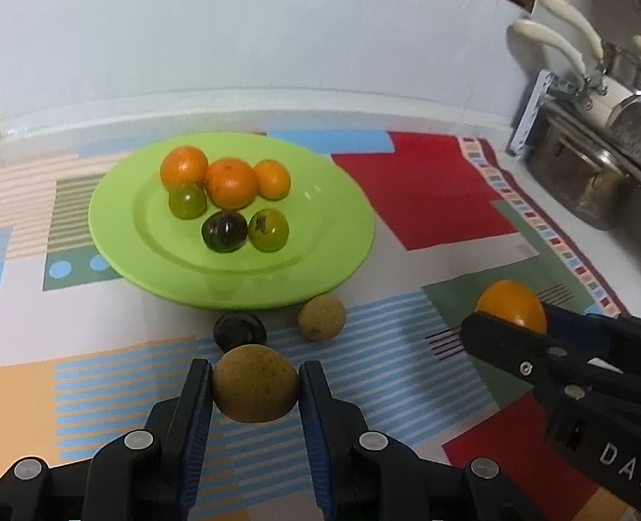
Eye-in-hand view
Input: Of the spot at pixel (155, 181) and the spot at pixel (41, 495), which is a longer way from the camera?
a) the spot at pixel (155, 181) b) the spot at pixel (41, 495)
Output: a)
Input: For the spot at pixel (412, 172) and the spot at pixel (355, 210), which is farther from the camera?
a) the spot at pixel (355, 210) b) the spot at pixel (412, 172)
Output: b)
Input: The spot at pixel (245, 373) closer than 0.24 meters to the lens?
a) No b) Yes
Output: b)
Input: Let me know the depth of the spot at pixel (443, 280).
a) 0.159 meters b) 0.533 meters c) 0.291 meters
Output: c)
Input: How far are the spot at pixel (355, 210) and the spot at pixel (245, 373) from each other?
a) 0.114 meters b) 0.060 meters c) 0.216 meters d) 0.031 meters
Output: c)
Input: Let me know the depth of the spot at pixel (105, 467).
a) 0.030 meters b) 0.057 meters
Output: b)
